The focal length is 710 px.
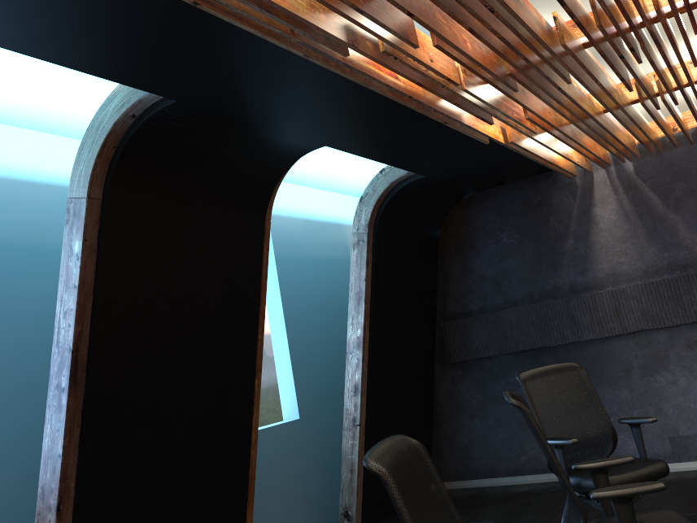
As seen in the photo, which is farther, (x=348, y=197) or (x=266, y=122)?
(x=348, y=197)

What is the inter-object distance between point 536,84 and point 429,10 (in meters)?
1.29

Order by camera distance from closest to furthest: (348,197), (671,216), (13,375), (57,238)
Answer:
1. (13,375)
2. (57,238)
3. (671,216)
4. (348,197)

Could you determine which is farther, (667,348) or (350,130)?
(667,348)

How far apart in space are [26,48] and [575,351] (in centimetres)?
613

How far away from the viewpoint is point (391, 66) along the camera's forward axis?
11.9ft

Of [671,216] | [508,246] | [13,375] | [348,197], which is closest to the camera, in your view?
[13,375]

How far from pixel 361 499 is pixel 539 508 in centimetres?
159

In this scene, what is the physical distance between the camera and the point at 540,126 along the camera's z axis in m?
5.29

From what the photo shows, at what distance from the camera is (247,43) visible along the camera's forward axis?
3326 millimetres

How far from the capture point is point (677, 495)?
6.16 metres

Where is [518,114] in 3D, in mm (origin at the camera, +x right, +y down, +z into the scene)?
(1229, -1061, 5083)

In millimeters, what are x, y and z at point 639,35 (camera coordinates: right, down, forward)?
(1596, -1234, 3811)

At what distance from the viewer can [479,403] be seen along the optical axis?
8028mm

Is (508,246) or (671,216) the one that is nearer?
(671,216)

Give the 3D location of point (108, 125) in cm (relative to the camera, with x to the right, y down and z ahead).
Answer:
(-137, -77, 399)

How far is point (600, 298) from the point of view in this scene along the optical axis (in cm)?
737

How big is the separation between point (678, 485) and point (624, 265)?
6.62ft

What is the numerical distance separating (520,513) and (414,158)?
126 inches

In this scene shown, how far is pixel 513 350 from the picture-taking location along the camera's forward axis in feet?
25.6

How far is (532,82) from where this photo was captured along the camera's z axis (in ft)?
13.9

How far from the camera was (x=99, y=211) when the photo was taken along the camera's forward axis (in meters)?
4.13

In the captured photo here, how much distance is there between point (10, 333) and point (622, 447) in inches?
222
